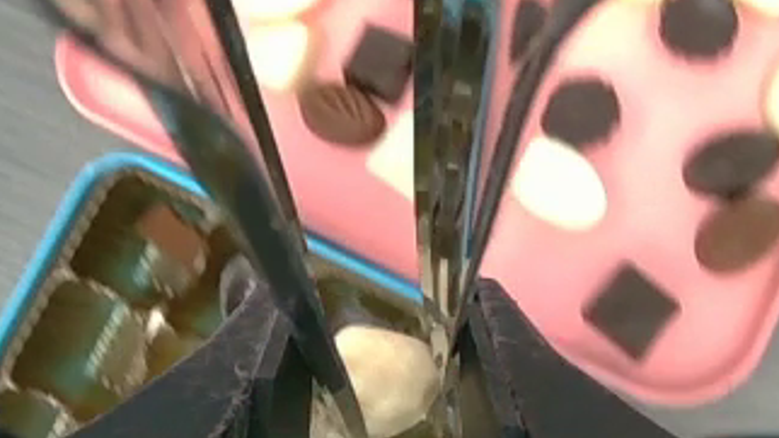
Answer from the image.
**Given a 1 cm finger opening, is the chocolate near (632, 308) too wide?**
yep

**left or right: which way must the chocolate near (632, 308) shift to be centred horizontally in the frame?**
left

